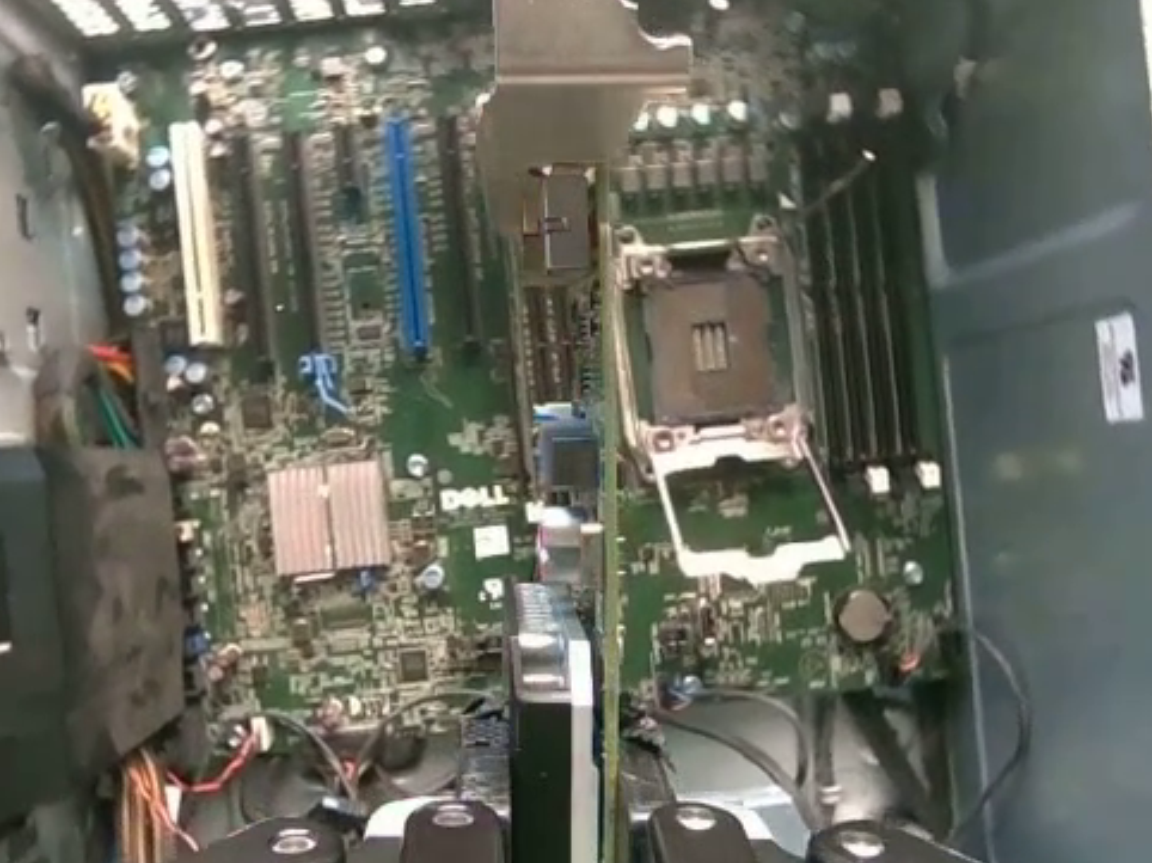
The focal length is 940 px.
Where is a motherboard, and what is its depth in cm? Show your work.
Pixel: (383, 386)
Opposite edges: (156, 384), (920, 311)
Span in the image = sqrt((920 - 156)^2 + (384 - 311)^2) = 767 px
Physical span: about 30.7 cm
Distance from the camera = focal length * physical span / span in the image = 940 * 30.7 / 767 = 37.6 cm
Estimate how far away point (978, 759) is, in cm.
37.3
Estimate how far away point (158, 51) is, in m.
0.374
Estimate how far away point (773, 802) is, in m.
0.300
